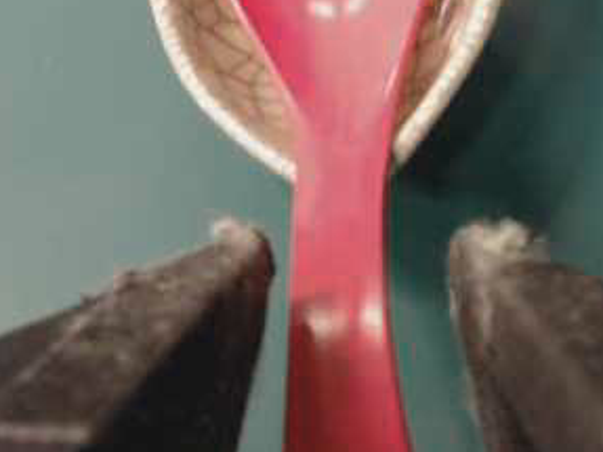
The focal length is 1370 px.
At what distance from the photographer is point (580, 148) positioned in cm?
22.2

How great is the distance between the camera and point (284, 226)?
228mm

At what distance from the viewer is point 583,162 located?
22.1 cm

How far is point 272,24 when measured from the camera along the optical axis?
21.5 cm

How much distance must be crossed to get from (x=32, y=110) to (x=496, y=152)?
0.088 m

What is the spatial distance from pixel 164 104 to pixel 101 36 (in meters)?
0.023

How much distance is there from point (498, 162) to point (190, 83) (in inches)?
2.07

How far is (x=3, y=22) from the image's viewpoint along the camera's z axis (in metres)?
0.269

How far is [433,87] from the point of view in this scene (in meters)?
0.204

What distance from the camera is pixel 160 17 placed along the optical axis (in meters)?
0.221

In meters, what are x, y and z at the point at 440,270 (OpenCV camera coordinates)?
(0.022, 0.007, 0.217)

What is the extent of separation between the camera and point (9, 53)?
0.867ft

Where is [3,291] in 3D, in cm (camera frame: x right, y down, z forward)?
(-5.1, 1.1, 23.6)

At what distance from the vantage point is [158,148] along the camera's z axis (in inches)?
9.59

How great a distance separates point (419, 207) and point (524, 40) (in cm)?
3.7

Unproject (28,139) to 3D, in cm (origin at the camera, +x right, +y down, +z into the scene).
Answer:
(-5.0, -1.6, 25.2)
